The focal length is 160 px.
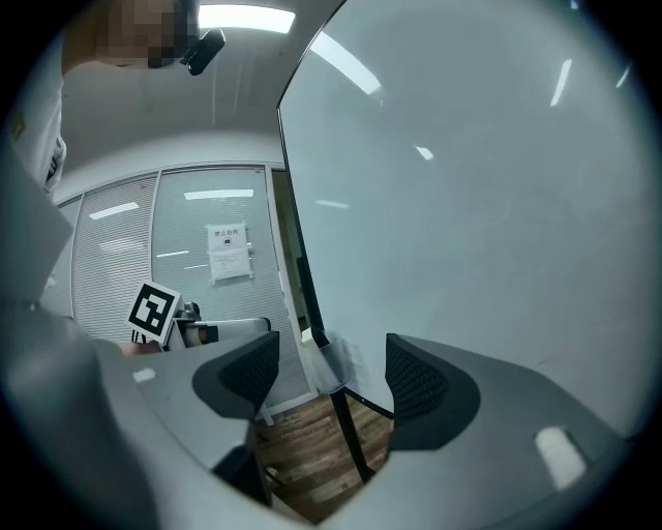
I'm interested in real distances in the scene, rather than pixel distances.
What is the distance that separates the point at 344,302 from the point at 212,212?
4.766ft

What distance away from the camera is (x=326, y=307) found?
12.06 inches

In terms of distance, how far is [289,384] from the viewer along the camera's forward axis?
1153 millimetres

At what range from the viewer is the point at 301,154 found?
308mm

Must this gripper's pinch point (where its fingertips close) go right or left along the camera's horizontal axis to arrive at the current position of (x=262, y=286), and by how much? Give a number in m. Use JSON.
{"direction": "left", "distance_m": 0.567}

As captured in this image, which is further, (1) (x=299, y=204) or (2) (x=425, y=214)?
(1) (x=299, y=204)

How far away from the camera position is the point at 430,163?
119 millimetres

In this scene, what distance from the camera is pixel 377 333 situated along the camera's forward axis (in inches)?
8.11

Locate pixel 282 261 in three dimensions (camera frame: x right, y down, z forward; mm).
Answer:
(-426, -10, 1351)

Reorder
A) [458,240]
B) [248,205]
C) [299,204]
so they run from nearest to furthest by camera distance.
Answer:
[458,240] < [299,204] < [248,205]

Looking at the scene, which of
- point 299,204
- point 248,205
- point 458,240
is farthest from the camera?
point 248,205

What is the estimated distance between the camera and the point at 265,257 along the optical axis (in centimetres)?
129.7

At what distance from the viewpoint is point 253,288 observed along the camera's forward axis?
1203 mm

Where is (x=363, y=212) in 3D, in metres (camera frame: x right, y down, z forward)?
(0.043, -0.066, 0.199)

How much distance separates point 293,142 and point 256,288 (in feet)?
3.752

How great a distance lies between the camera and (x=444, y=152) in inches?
4.19

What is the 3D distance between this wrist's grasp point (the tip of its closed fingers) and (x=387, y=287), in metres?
0.111

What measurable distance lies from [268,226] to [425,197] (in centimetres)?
142.3

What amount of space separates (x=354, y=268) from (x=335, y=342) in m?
0.137

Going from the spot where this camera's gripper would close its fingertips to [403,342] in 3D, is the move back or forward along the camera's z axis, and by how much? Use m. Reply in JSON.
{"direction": "back", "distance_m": 0.032}

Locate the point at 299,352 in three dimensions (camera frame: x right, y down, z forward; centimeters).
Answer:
(-28.0, 79.9, 126.3)

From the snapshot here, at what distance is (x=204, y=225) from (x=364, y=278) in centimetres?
144.6

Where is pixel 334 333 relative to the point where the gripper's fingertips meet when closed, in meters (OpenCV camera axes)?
(0.014, 0.088, 0.188)

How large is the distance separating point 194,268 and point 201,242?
215 millimetres

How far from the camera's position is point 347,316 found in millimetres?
257

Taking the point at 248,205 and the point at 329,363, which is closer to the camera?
the point at 329,363

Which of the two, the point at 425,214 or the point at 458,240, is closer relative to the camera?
the point at 458,240
